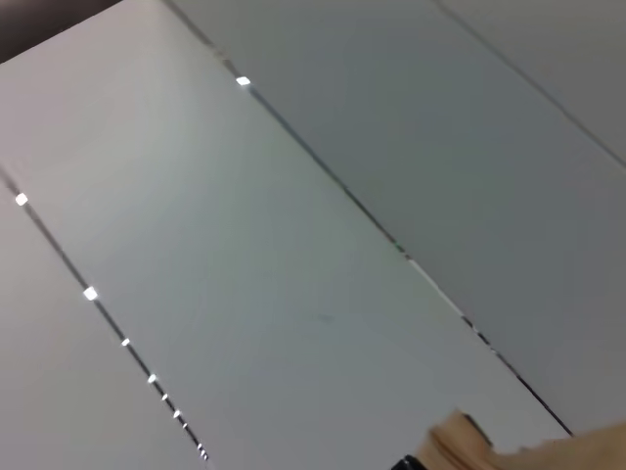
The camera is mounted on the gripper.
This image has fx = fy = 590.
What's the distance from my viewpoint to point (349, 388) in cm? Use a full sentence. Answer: The estimated depth of point (349, 388) from the camera is 81.3 centimetres.
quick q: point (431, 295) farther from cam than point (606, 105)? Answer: yes
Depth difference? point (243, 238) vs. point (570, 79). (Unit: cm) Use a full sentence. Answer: Taking point (570, 79) as the reference, point (243, 238) is farther away by 37.8 centimetres.
